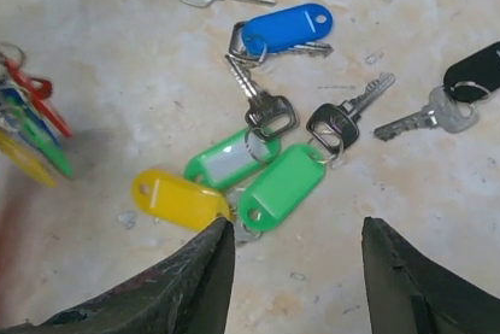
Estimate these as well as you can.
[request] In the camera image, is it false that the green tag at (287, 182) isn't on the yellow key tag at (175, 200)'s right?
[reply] Yes.
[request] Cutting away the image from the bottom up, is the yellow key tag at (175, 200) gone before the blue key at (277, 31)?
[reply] Yes.
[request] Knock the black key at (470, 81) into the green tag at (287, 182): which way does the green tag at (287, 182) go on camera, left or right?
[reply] Left.
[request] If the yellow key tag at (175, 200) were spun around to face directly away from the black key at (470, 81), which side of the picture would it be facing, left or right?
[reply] Left.
